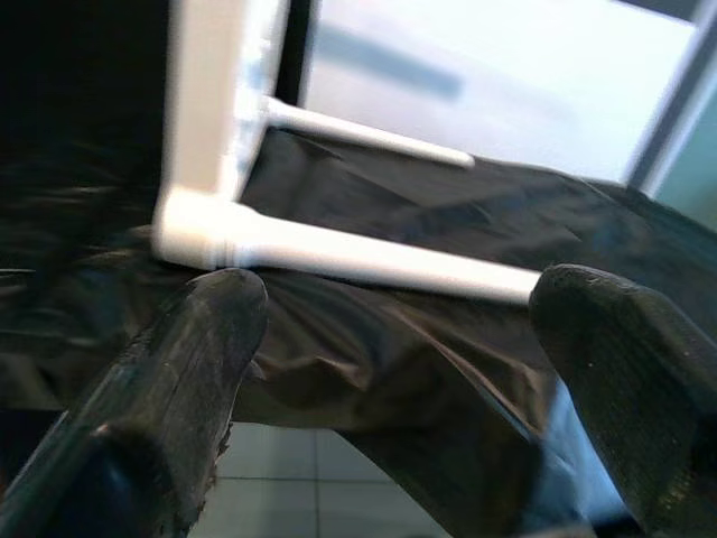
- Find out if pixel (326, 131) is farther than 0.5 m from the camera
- yes
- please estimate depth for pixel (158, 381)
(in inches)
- 2.4 in or so.
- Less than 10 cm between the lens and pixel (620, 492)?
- yes
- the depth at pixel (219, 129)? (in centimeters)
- Depth: 31.9 cm.
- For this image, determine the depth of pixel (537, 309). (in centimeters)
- Estimated at 10.1 cm.
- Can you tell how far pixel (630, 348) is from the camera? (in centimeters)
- It's about 7.0 cm away.
